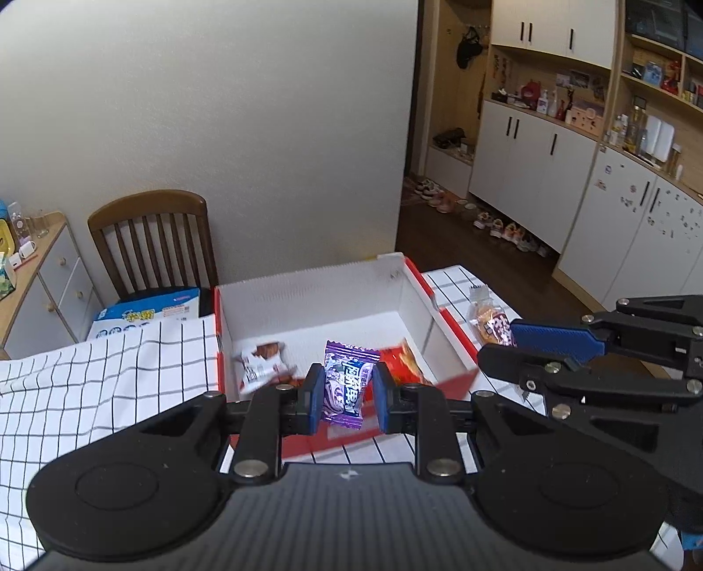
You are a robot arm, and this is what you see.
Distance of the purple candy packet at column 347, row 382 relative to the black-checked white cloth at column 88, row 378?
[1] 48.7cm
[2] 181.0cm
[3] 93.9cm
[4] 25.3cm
1
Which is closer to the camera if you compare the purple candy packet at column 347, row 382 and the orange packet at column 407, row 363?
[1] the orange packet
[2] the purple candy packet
2
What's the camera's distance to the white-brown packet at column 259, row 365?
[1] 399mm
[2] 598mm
1
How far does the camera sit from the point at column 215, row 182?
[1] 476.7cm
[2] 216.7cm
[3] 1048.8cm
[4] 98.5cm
4
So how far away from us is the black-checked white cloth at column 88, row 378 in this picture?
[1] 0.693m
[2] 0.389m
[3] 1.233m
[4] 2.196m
2
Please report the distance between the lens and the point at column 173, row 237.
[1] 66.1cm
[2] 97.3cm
2
